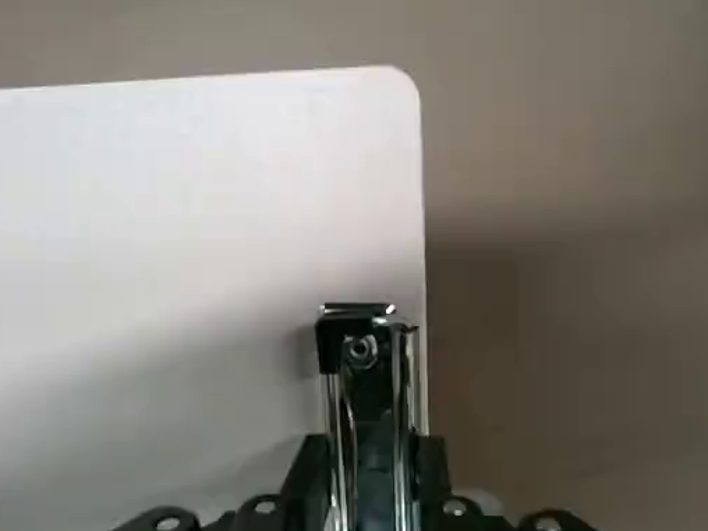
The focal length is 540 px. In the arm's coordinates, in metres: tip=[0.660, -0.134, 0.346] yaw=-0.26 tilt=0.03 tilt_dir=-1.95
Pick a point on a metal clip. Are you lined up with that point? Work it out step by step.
Metal clip: pixel (367, 436)
Going straight down, the gripper lands at: (376, 464)
Gap right in the picture ≈ -0.003 m
Gap up in the picture ≈ 0.010 m
Picture right, in the arm's axes = (cos(yaw), sin(yaw)) = (cos(-0.26), sin(-0.26)) = (0.966, -0.257)
Picture up, in the arm's axes = (-sin(yaw), cos(yaw)) = (0.257, 0.966)
Move = gap right × picture right + gap up × picture up = -0.003 × (0.966, -0.257) + 0.010 × (0.257, 0.966) = (0.000, 0.010) m
Target = tip + move = (0.660, -0.134) + (0.000, 0.010) = (0.660, -0.124) m
Length of the move = √(0.000² + 0.010²) = 0.010 m
Lined up (within 0.02 m)? 0.010 < 0.02, so yes
